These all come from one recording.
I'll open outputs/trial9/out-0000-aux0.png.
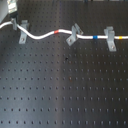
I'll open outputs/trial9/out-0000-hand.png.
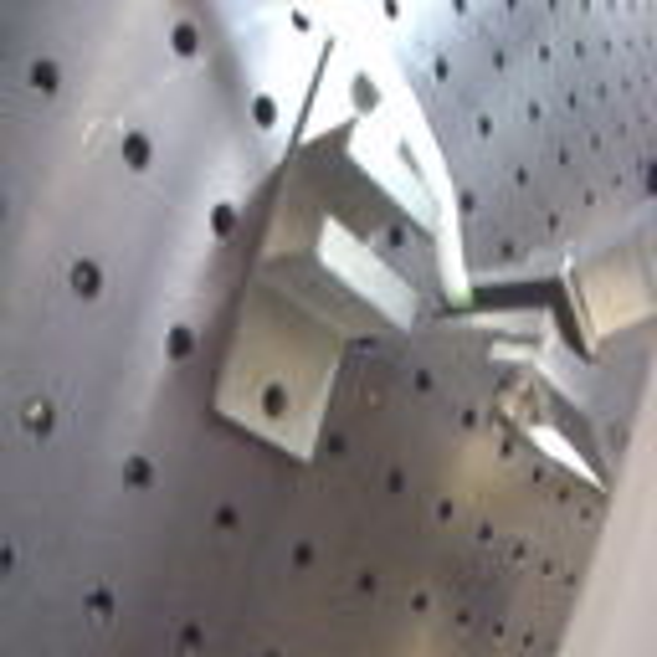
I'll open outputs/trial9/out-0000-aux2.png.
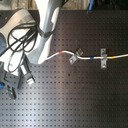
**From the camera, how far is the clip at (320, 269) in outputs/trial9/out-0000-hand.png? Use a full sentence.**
The scene depth at the clip at (320, 269) in outputs/trial9/out-0000-hand.png is 11.2 centimetres.

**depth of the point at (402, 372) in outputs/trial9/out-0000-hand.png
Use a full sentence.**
The depth of the point at (402, 372) in outputs/trial9/out-0000-hand.png is 16.1 centimetres.

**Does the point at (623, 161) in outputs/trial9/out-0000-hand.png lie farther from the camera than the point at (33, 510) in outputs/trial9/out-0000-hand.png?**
yep

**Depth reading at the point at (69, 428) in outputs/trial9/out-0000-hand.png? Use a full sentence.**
The distance from the camera to the point at (69, 428) in outputs/trial9/out-0000-hand.png is 10.7 centimetres.

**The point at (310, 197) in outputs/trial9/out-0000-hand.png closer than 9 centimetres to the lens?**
nope

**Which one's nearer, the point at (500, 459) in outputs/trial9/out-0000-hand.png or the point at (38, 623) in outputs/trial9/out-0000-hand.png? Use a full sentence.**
Between the point at (500, 459) in outputs/trial9/out-0000-hand.png and the point at (38, 623) in outputs/trial9/out-0000-hand.png, the one that comes first in depth is the point at (38, 623) in outputs/trial9/out-0000-hand.png.

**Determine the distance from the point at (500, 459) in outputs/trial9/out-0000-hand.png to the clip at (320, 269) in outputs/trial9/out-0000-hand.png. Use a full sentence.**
The point at (500, 459) in outputs/trial9/out-0000-hand.png and the clip at (320, 269) in outputs/trial9/out-0000-hand.png sit about 11.0 centimetres from each other.

